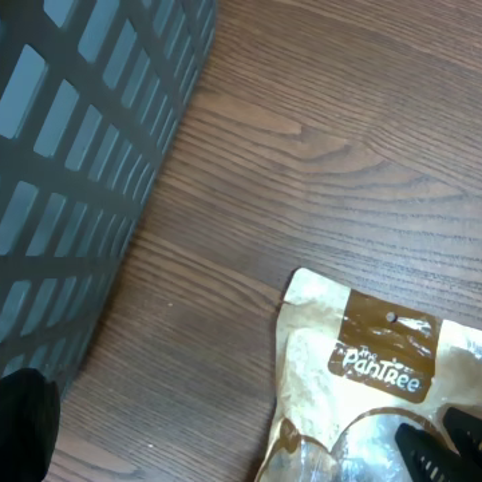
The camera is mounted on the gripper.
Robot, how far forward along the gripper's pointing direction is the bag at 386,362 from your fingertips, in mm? 162 mm
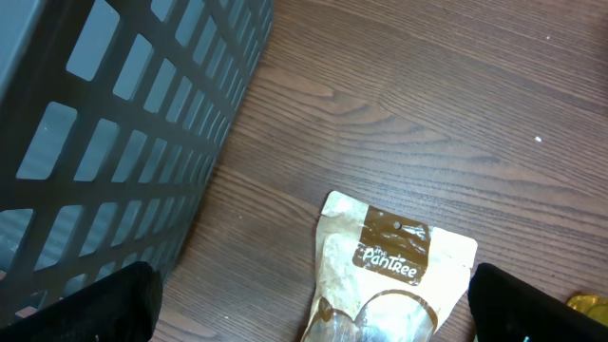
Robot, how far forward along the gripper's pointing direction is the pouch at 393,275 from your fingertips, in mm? 155 mm
